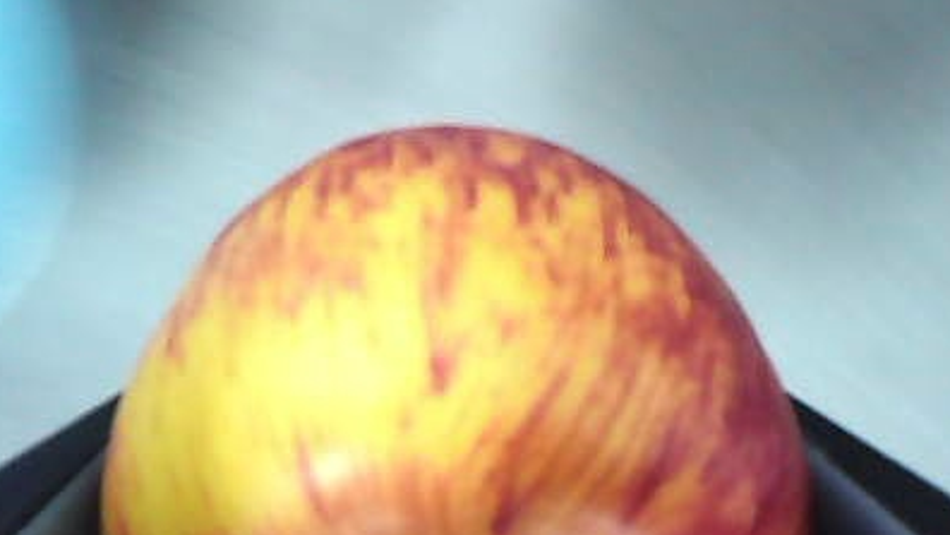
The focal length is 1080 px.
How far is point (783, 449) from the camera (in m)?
0.098
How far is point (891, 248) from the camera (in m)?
0.217
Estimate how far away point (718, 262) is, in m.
0.223
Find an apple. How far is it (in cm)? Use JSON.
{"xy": [457, 433], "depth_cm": 8.4}
